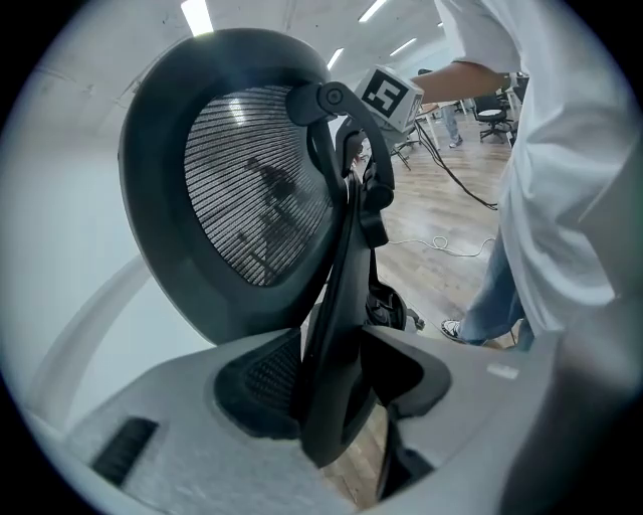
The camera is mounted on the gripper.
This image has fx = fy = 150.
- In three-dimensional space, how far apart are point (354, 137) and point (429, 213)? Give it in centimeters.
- 173.7 centimeters
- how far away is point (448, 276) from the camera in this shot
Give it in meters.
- 0.973 meters
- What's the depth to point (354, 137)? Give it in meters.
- 0.219 meters
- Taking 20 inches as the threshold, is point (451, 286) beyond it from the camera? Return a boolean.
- true
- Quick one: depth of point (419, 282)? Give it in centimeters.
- 109.8 centimeters
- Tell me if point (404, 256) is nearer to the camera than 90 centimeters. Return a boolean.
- false
